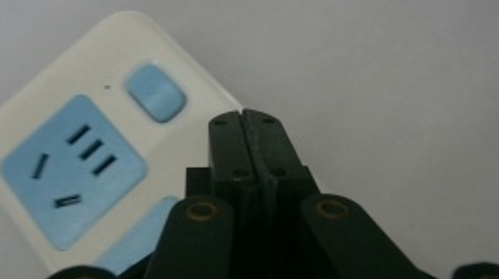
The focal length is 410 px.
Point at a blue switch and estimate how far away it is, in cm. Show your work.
Pixel: (157, 93)
Edges: (142, 106), (170, 78)
Apparent size = √((170 - 142)² + (106 - 78)²) = 40 px
True size ≈ 1.2 cm
Distance from the camera = focal length · true size / apparent size = 410 · 1.2 / 40 = 12.3 cm
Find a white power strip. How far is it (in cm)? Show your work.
Pixel: (88, 146)
Edges: (23, 232), (193, 62)
Apparent size = √((193 - 23)² + (232 - 62)²) = 240 px
True size ≈ 6.9 cm
Distance from the camera = focal length · true size / apparent size = 410 · 6.9 / 240 = 11.8 cm
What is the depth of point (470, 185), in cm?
13.2
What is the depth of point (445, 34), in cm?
14.8
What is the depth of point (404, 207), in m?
0.132
